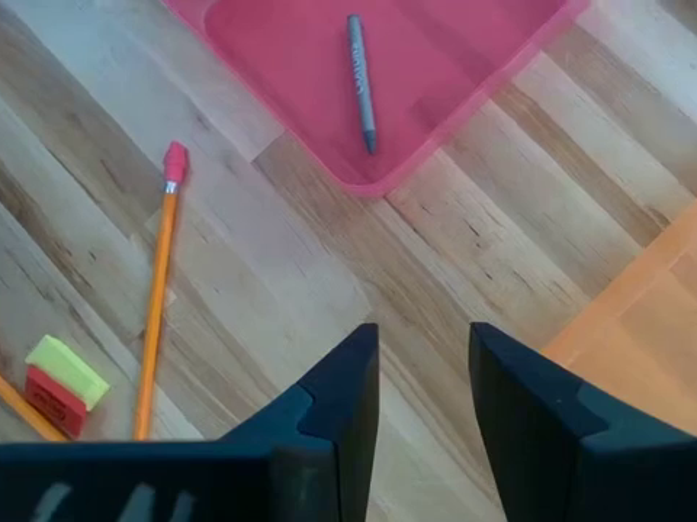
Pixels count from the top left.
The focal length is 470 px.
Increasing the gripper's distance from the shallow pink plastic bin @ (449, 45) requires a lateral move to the left.
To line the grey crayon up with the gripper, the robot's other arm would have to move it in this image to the right.
